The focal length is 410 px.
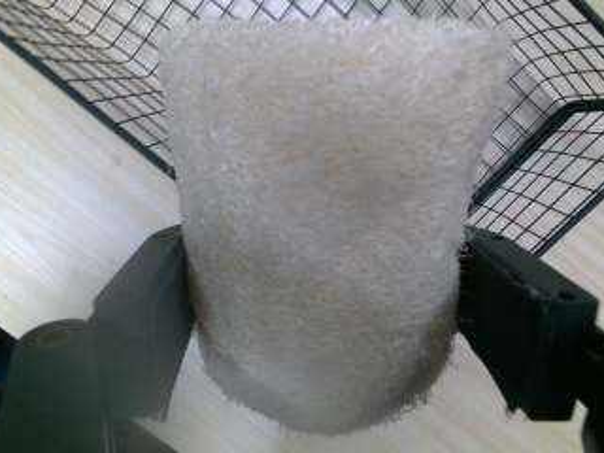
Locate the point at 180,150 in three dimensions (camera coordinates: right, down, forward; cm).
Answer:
(-2.1, -1.3, 7.0)

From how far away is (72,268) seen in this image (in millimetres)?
263

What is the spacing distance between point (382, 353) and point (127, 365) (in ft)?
0.15

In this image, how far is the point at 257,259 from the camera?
2.74 inches

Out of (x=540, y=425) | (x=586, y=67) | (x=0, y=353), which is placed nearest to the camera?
(x=586, y=67)

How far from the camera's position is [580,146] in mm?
228

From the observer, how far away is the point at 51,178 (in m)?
0.25

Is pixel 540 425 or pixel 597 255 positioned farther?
pixel 540 425

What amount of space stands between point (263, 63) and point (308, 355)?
2.01 inches

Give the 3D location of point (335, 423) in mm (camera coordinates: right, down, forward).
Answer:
(7, 40, 83)

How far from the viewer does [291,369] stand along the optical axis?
0.08 metres

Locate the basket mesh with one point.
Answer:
(587, 114)

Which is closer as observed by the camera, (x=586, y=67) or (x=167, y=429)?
(x=586, y=67)

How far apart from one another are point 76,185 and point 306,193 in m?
0.23

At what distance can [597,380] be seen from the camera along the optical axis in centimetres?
6.7

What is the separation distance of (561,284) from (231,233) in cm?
5.8

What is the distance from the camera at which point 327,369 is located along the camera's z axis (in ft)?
0.25

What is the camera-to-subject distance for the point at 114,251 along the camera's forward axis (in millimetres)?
258
